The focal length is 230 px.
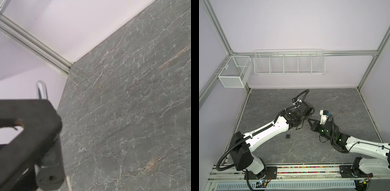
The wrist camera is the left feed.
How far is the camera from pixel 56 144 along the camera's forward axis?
0.329 feet

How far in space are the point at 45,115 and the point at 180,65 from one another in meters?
0.331

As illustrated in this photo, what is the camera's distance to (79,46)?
78.5 centimetres

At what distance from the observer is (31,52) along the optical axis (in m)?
0.819

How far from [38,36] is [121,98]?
447 mm

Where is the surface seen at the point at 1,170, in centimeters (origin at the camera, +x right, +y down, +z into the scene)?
(-3.3, 2.5, 7.9)

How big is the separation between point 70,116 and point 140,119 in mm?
277

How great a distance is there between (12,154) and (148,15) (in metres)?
0.520

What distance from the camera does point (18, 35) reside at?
0.787 meters

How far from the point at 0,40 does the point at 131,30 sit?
0.430 m

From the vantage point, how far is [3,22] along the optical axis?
0.764 meters

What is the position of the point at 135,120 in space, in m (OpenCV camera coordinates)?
(0.069, 0.042, 0.405)

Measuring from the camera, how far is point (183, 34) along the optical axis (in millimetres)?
418

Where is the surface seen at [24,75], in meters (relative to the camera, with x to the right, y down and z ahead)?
(-0.234, -0.056, 0.782)

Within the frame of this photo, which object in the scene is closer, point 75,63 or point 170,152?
point 170,152

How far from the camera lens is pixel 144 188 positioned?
1.046 feet

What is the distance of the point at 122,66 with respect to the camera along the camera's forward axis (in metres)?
0.532

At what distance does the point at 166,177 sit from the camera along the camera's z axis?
11.81 inches

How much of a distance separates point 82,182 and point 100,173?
0.057 m
